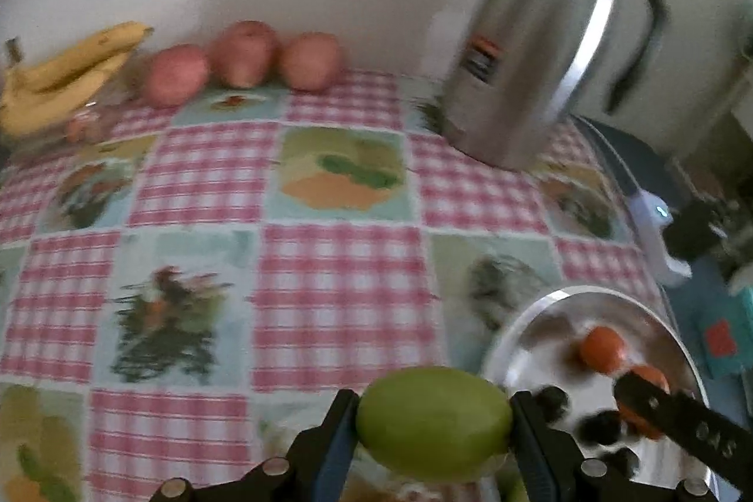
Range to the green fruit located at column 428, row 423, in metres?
0.098 m

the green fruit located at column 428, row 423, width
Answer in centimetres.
4.6 cm

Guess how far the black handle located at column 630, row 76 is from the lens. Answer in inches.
8.1 in

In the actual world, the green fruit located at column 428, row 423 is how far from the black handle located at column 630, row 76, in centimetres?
28.1 cm

